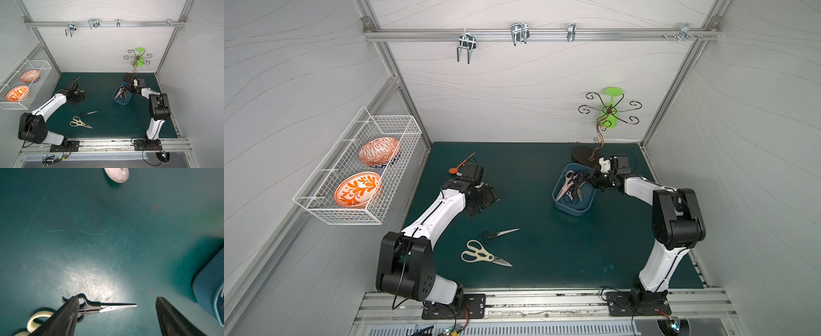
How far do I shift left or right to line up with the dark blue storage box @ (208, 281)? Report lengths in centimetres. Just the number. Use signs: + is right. +23.6
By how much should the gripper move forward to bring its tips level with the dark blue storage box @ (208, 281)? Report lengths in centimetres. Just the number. 12.0
